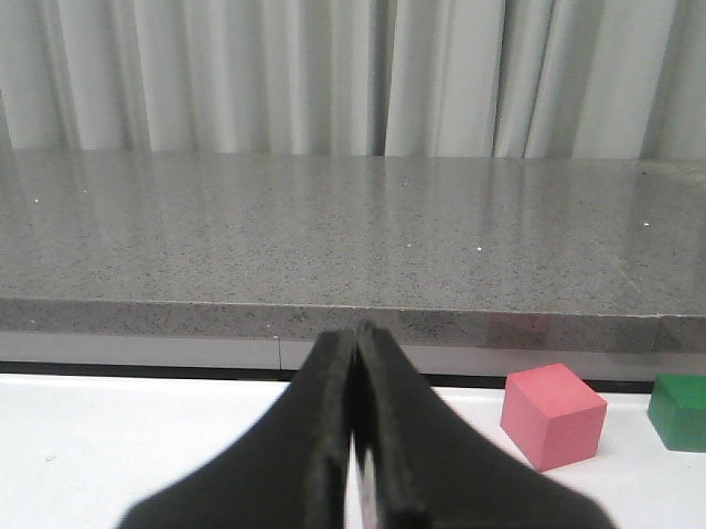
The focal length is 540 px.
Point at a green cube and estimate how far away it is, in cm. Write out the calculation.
Pixel: (677, 402)
Opposite edges: (676, 375), (676, 450)
Span in pixels = 450 - 375 = 75 px
True span ≈ 6.7 cm
Distance = focal length · true span / span in pixels = 540 · 6.7 / 75 = 48.2 cm
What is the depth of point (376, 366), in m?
0.10
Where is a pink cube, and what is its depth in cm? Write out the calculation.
Pixel: (553, 412)
Opposite edges: (504, 427), (606, 404)
Span in pixels = √((606 - 504)² + (427 - 404)²) = 105 px
True span ≈ 9.5 cm
Distance = focal length · true span / span in pixels = 540 · 9.5 / 105 = 48.9 cm
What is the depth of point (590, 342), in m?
0.54
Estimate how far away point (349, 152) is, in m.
1.16
